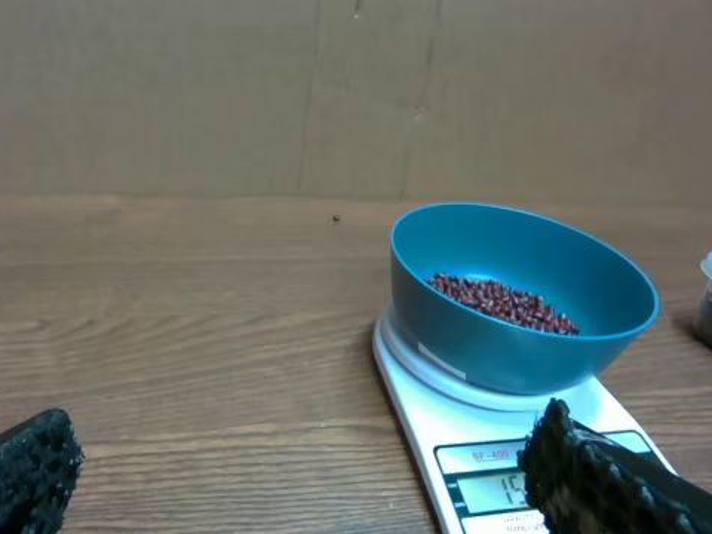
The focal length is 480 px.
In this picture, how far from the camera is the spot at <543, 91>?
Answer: 66.0 cm from the camera.
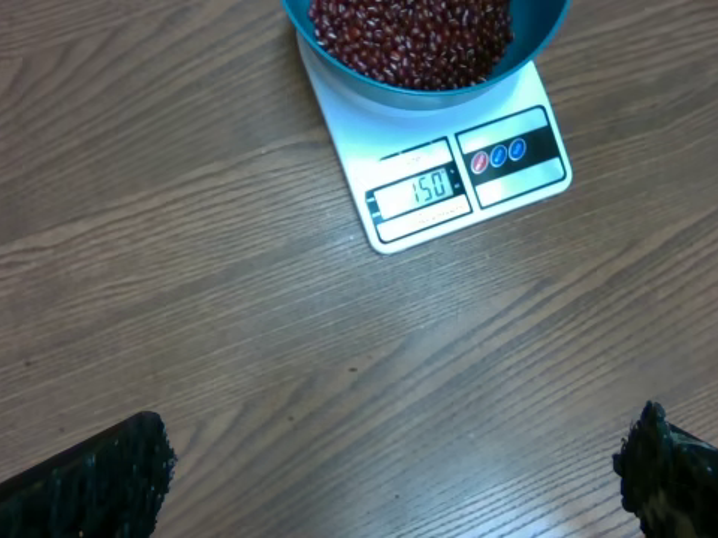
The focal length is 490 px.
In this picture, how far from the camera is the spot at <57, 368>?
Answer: 34.3 cm from the camera.
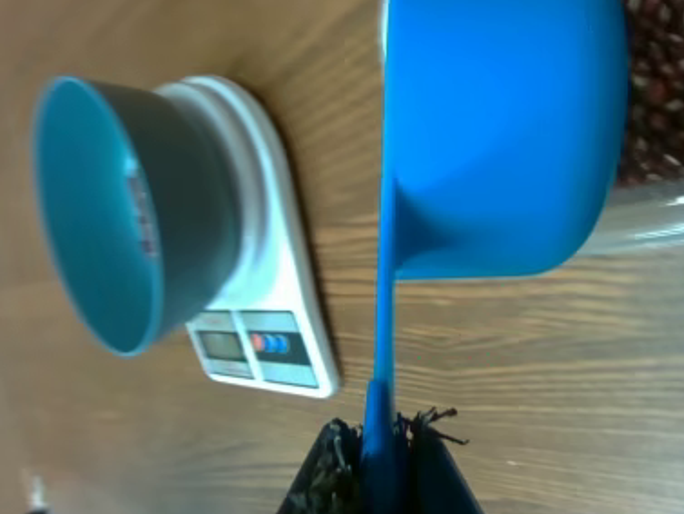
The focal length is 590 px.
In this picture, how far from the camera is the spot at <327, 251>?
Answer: 37.3 cm from the camera.
